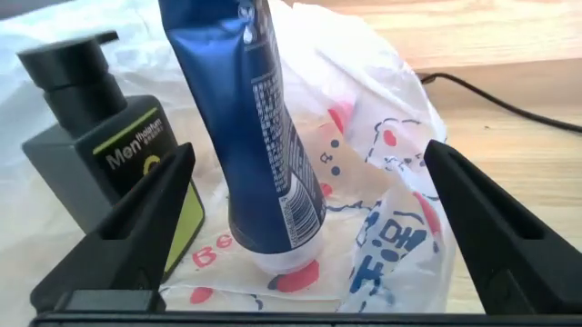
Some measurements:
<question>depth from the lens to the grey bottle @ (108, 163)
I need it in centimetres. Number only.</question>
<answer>13.8</answer>
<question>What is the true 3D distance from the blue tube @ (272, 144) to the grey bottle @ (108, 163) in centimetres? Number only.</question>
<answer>8.6</answer>
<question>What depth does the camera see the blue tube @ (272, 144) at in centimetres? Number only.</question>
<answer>10.3</answer>
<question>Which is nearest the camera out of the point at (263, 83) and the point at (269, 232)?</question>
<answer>point at (263, 83)</answer>
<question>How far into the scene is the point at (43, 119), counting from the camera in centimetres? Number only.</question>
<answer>17.0</answer>
